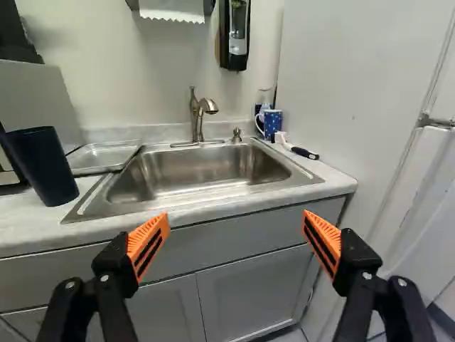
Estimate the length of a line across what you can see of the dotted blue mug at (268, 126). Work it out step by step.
Actual size ≈ 14.3 cm
Edges: (268, 109), (268, 140)
Size in the image = 140 - 109 = 31 px
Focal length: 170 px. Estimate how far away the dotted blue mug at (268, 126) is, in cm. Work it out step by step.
Distance = focal length × actual size / size in the image = 170 × 14.3 / 31 = 78.4 cm
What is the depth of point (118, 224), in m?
0.34
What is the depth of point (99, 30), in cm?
63.3
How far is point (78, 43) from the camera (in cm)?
63.4
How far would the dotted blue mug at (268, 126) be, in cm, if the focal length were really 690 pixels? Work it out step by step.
Distance = focal length × actual size / size in the image = 690 × 14.3 / 31 = 318.3 cm
